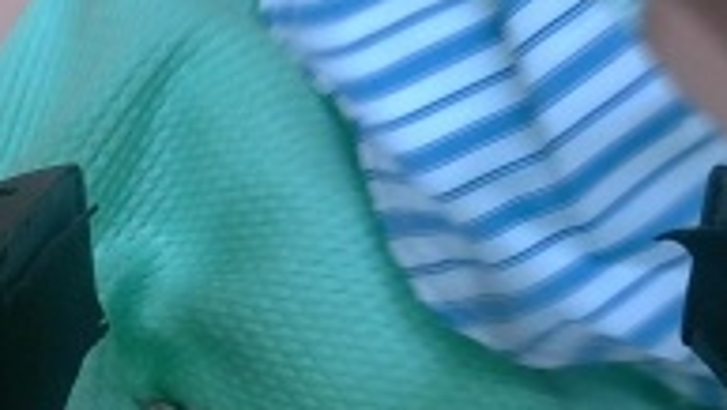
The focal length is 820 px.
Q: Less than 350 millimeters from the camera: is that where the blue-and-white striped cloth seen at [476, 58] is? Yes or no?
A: yes
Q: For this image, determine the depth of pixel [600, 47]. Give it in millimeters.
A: Around 162 millimeters.
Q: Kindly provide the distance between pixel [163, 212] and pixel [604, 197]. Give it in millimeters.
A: Straight line: 85 millimeters.
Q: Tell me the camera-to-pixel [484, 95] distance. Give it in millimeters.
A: Roughly 165 millimeters.
